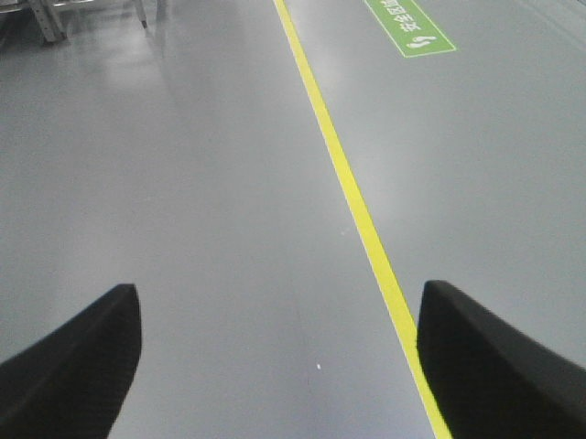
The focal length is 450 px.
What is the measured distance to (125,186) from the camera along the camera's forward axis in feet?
5.464

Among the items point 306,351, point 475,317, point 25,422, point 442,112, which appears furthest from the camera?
point 442,112

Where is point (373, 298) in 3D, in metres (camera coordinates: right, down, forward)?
(0.254, 0.278, 1.260)

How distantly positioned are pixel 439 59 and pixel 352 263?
4.182 feet

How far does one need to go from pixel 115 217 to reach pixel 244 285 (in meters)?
0.552

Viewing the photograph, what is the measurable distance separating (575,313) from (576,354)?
0.121 meters

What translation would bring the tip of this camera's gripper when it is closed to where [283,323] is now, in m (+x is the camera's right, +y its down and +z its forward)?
(0.004, 0.307, 1.103)

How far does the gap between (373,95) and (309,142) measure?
418mm

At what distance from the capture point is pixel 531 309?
120.2cm

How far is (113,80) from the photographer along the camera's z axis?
2235mm

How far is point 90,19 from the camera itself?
9.084ft

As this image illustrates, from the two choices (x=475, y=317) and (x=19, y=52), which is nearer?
(x=475, y=317)

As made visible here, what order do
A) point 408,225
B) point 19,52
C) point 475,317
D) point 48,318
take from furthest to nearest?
point 19,52
point 408,225
point 48,318
point 475,317

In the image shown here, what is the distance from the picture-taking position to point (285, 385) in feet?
3.620

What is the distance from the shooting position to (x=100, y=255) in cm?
143.8

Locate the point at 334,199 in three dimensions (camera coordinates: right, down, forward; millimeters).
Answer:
(180, 3, 1542)

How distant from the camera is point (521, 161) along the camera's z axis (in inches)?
63.32

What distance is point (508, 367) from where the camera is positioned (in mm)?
81

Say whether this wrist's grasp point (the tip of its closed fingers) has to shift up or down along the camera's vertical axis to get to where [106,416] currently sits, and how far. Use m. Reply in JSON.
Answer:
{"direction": "down", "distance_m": 0.019}

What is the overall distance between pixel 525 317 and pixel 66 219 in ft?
4.735

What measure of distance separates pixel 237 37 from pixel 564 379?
2572 millimetres

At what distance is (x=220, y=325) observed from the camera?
1.232 m

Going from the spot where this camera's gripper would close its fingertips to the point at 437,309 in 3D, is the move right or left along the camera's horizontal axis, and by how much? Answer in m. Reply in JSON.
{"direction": "right", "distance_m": 0.038}

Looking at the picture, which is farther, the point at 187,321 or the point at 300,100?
the point at 300,100

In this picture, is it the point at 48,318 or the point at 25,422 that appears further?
the point at 48,318

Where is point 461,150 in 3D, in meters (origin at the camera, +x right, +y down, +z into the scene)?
(0.659, -0.179, 1.672)

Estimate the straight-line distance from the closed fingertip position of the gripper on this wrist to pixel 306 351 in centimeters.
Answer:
110.3
